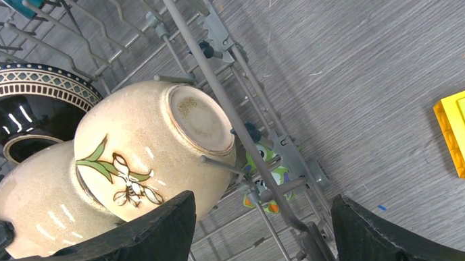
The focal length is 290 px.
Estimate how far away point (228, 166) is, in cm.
20.8
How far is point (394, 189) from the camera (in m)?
0.255
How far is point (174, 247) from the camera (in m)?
0.116
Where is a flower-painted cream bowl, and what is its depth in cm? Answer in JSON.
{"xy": [157, 125], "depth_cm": 18.0}
